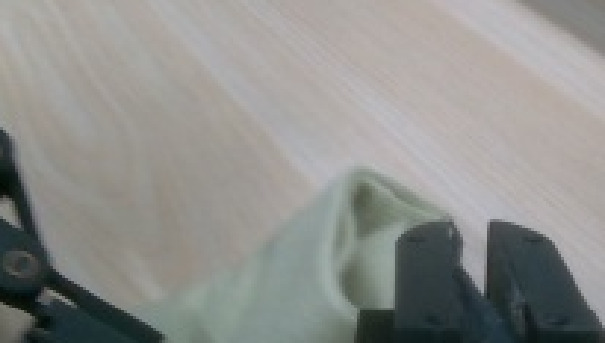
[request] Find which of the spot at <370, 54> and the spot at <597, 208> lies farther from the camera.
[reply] the spot at <370, 54>
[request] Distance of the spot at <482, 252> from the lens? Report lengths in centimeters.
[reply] 16.7 cm
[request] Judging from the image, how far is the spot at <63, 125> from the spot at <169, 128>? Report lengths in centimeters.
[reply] 4.0 cm
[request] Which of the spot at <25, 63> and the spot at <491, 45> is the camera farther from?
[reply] the spot at <25, 63>
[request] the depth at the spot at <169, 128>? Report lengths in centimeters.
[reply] 22.7 cm
